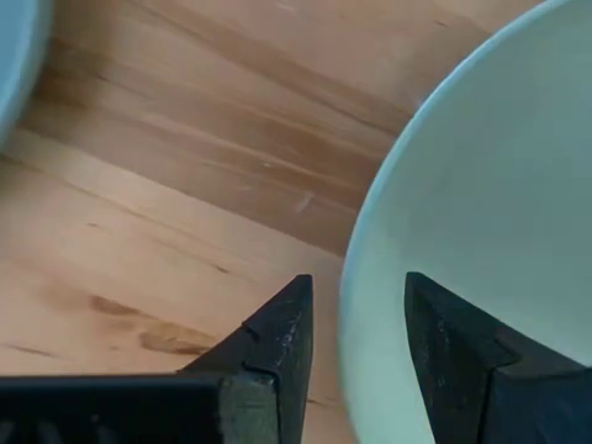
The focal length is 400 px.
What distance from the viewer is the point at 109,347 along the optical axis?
5.71 inches

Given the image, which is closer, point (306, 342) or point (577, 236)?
point (306, 342)

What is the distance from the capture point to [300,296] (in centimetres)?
8.8

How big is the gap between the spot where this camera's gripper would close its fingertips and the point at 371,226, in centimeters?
2.5

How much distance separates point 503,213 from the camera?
13.5 cm

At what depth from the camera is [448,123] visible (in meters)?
0.120

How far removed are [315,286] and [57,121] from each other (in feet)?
0.325

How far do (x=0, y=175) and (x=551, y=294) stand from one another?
0.194 m

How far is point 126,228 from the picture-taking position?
0.136 metres

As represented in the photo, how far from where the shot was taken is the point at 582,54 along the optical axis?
119mm

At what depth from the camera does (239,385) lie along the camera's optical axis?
40 millimetres

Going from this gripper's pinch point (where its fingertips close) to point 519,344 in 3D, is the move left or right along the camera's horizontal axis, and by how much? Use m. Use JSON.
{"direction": "right", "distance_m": 0.020}

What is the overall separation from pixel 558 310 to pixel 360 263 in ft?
0.272

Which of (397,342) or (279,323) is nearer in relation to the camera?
(279,323)

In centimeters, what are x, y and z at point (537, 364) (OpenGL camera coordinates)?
(3.7, -2.2, -5.8)

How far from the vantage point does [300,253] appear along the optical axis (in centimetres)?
14.1

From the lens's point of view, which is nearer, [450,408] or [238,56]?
[450,408]

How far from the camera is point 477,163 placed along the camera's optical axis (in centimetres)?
12.9

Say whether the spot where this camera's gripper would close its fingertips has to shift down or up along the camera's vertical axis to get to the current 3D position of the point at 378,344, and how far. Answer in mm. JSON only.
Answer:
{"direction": "down", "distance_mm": 23}

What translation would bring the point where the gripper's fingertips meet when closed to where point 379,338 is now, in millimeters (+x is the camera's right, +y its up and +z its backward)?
(11, -21, -27)

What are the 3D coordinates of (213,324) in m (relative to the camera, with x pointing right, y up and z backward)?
(-0.029, -0.037, -0.145)

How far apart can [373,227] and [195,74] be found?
7.4 centimetres

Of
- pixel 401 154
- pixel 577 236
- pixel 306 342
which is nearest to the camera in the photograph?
pixel 306 342

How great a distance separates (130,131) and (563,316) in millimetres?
168

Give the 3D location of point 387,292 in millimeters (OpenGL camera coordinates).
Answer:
(31, -24, -133)

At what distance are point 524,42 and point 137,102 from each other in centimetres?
11.9

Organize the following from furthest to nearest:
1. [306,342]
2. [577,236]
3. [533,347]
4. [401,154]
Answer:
[577,236] → [401,154] → [306,342] → [533,347]
